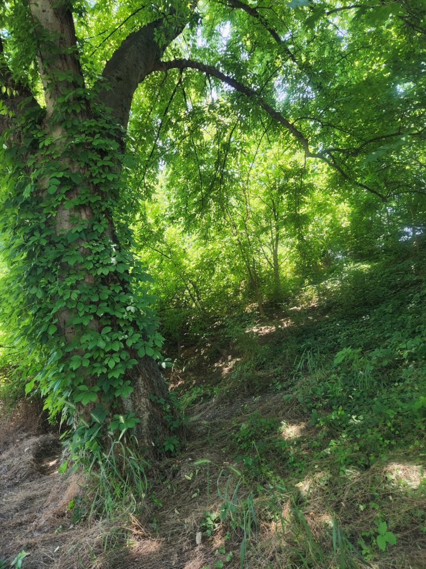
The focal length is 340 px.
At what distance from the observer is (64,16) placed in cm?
326

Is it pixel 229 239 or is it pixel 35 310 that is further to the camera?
pixel 229 239

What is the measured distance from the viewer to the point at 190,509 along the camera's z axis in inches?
98.0

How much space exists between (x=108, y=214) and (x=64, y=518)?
2.61 metres

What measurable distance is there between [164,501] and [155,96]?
6.25 meters

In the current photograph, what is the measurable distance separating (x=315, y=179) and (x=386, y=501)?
294 inches

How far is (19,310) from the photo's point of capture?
2.97m

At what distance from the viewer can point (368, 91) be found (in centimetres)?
359

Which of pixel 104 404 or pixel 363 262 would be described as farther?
pixel 363 262

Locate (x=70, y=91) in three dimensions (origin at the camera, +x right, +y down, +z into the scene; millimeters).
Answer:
(-1290, -1741, 3027)

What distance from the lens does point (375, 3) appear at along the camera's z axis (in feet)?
7.55

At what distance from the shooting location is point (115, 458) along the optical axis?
2758 mm

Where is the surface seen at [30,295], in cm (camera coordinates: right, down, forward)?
(-160, 9, 294)

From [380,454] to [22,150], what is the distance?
3850 mm

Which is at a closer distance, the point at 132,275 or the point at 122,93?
the point at 132,275

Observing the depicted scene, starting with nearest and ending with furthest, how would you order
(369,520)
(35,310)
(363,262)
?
(369,520) → (35,310) → (363,262)

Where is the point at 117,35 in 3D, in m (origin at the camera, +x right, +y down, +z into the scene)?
(-1.77, -4.59, 6.18)

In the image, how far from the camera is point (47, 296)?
289 cm

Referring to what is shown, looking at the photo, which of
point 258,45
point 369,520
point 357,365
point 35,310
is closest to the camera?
point 369,520

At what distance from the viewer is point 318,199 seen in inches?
330

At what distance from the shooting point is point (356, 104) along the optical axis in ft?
12.4

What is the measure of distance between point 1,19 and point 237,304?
5.79 m

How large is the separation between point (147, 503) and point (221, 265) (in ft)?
16.9
